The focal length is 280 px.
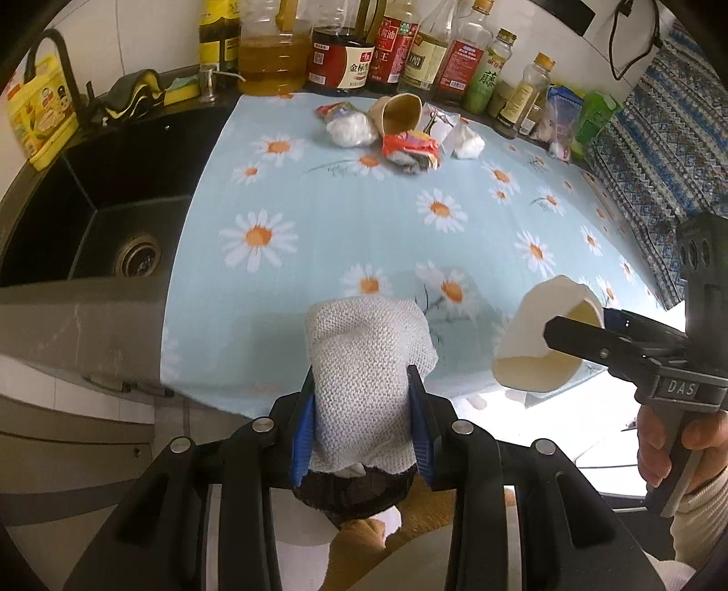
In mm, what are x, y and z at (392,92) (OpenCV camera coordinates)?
(49, -374, 394)

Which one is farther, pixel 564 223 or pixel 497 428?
pixel 497 428

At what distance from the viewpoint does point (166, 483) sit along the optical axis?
49 millimetres

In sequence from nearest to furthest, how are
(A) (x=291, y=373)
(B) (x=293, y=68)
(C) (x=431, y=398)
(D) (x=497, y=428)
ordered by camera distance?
(C) (x=431, y=398) < (A) (x=291, y=373) < (B) (x=293, y=68) < (D) (x=497, y=428)

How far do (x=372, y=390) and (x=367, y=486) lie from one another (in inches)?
21.06

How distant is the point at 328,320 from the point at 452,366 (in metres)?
0.132

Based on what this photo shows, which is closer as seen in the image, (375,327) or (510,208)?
(375,327)

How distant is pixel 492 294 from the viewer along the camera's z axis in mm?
248

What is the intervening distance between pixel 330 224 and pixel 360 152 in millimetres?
123

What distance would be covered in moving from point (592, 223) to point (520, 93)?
0.888 ft

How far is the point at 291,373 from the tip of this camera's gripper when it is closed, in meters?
0.075

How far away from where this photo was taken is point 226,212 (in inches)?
8.88

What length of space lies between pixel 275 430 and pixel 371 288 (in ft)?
0.524

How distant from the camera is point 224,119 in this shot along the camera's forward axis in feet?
1.065

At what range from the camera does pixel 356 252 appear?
0.770 feet

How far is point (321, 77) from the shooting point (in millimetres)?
322

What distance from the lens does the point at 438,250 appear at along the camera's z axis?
0.255 m

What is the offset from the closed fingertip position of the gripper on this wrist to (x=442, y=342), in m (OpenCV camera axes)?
(0.061, -0.004, 0.086)

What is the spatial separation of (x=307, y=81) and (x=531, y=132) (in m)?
0.484

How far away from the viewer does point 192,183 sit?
0.420 m

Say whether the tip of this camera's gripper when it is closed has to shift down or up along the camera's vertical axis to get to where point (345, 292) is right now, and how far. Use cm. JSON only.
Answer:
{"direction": "up", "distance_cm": 4.3}

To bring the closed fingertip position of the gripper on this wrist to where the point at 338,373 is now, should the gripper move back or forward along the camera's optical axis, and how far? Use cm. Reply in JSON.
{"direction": "back", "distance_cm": 3.0}

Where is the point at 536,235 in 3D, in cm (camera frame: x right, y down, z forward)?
(21.9, -8.7, 30.5)

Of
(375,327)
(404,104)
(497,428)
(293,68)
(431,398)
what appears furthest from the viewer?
(497,428)

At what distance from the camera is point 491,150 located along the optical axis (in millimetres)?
376

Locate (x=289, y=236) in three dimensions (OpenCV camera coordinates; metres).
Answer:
(-0.064, -0.058, 0.228)
